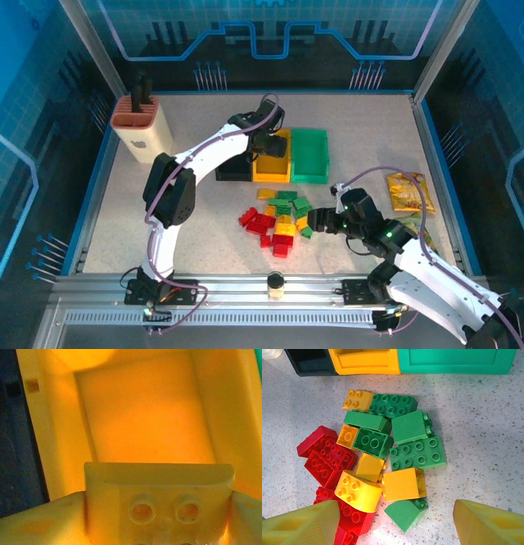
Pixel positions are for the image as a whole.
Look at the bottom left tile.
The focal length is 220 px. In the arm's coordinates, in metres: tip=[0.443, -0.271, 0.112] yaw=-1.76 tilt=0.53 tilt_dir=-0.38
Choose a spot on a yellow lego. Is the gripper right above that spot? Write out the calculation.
Yellow lego: pixel (160, 510)
Spot straight below the gripper: (157, 506)
Offset right in the picture ≈ -0.001 m
Offset up in the picture ≈ 0.003 m
Picture right, in the arm's axes = (cos(yaw), sin(yaw)) = (cos(-1.76), sin(-1.76)) = (-0.188, -0.982)
Picture up, in the arm's axes = (-sin(yaw), cos(yaw)) = (0.982, -0.188)
Move = offset right × picture right + offset up × picture up = -0.001 × (-0.188, -0.982) + 0.003 × (0.982, -0.188) = (0.003, 0.000) m
New position = tip + move = (0.443, -0.271) + (0.003, 0.000) = (0.446, -0.271) m
Length of the move = √(0.003² + 0.000²) = 0.003 m
Lined up (within 0.02 m)? 0.003 < 0.02, so yes
